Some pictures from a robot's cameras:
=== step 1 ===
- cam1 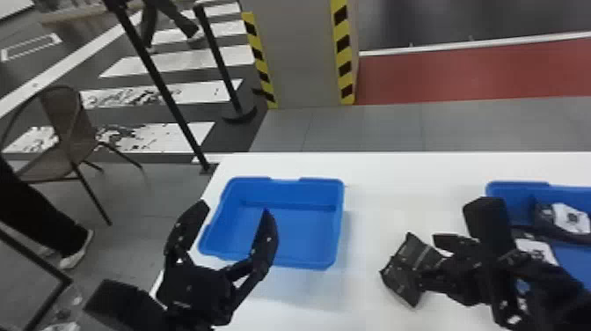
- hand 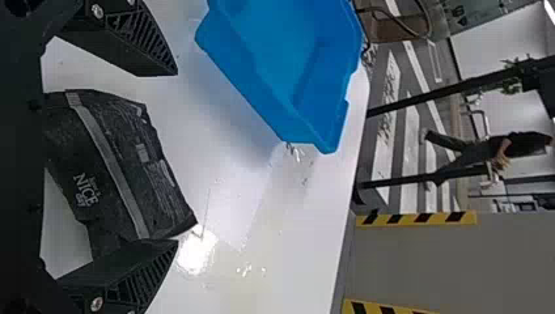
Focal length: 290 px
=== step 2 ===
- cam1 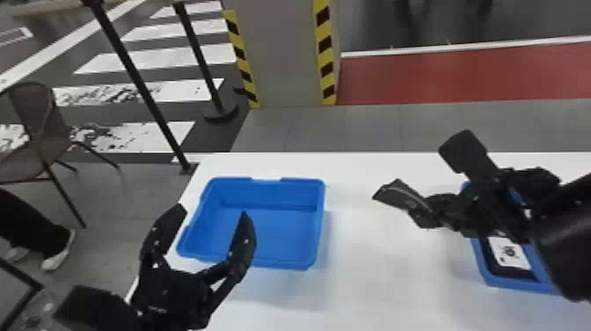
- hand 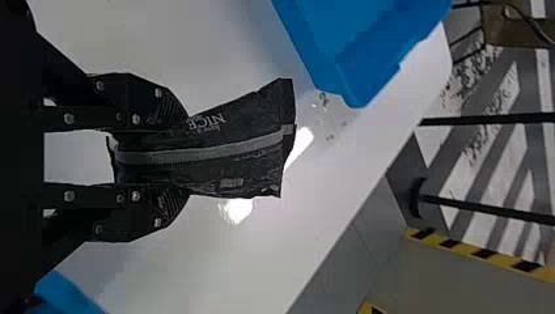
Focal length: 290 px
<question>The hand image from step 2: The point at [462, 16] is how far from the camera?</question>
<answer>I'd estimate 236.2 centimetres.</answer>
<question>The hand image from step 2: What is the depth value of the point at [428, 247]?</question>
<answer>184.0 centimetres from the camera.</answer>
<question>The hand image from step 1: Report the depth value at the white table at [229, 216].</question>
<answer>Estimated at 31.4 centimetres.</answer>
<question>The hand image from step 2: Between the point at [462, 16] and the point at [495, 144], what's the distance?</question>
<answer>About 148.7 centimetres apart.</answer>
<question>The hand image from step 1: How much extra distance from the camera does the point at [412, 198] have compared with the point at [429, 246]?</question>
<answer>Around 172.7 centimetres deeper.</answer>
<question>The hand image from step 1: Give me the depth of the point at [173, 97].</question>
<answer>I'd estimate 28.5 centimetres.</answer>
